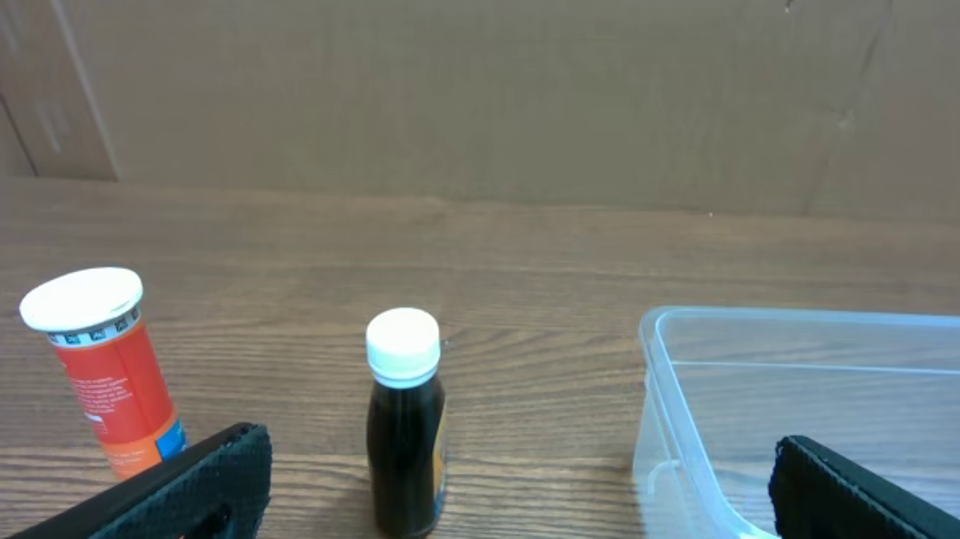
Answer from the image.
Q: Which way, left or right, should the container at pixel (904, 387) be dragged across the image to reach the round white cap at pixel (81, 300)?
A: Left.
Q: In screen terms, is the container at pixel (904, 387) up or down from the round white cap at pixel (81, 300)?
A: Down.
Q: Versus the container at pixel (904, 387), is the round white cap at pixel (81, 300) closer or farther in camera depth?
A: Closer.
